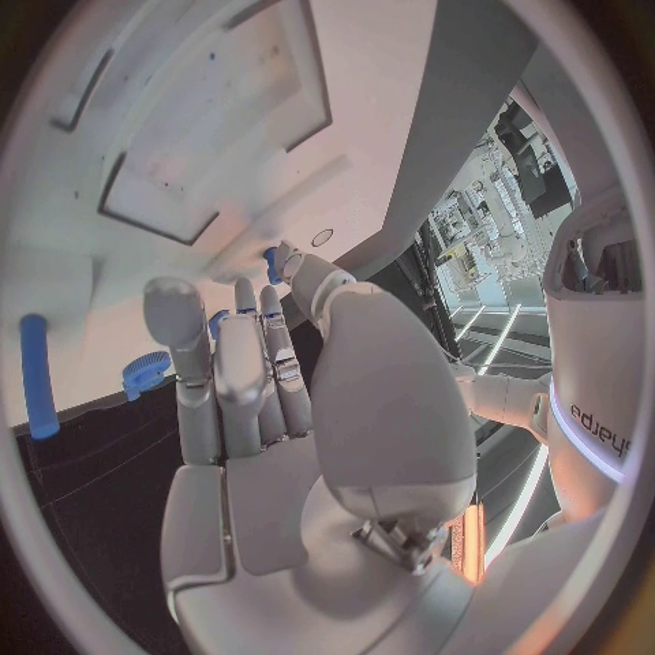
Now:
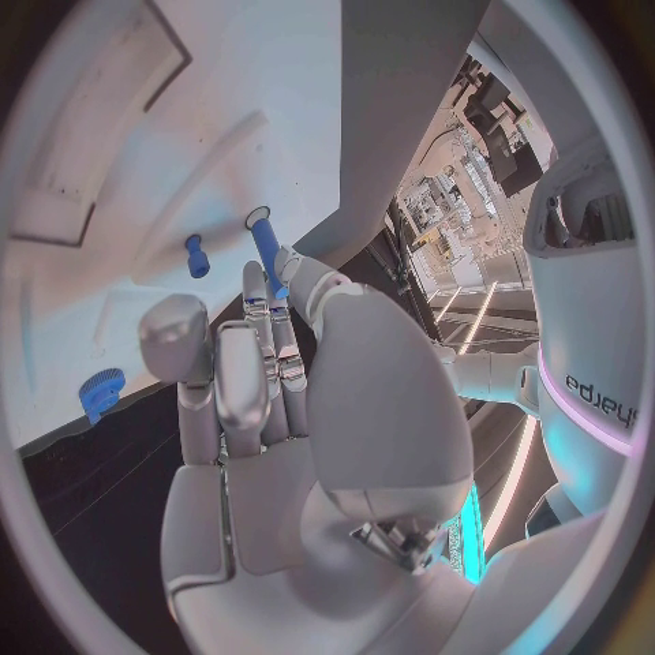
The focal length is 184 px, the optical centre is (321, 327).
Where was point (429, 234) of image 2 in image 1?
[455, 248]
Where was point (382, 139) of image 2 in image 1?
[425, 175]
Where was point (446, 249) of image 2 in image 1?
[472, 265]
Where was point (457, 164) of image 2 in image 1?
[487, 180]
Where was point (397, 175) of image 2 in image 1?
[433, 201]
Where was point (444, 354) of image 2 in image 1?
[463, 372]
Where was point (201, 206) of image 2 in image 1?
[283, 225]
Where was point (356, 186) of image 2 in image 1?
[398, 211]
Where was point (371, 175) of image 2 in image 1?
[412, 202]
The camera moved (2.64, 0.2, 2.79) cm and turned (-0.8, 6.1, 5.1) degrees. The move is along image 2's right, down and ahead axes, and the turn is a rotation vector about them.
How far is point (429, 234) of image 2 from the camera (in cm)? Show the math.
In image 1: (455, 248)
Lens distortion: too large to triangulate
Estimated depth ≈ 252.0 cm
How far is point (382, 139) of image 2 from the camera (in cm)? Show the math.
In image 1: (425, 175)
Lens distortion: too large to triangulate
Estimated depth ≈ 14.6 cm
